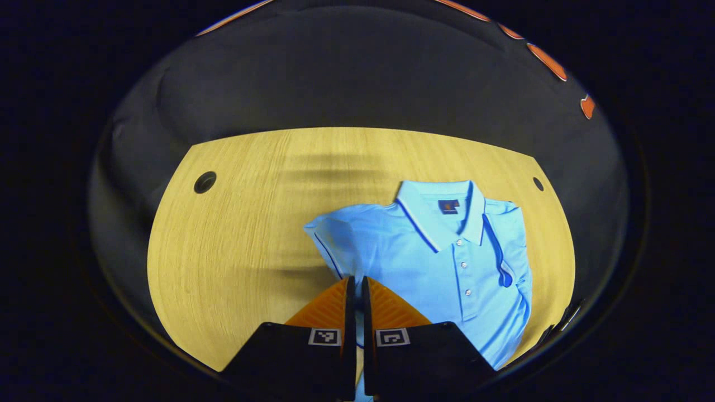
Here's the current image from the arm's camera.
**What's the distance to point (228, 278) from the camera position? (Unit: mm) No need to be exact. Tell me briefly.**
183 mm.

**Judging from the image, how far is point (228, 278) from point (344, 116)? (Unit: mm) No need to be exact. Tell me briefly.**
About 371 mm apart.

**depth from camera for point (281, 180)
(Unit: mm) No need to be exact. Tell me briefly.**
Looks like 270 mm.

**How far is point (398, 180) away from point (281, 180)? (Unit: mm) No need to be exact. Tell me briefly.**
Just about 192 mm.

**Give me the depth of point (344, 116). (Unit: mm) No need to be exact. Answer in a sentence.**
It's roughly 308 mm from the lens.

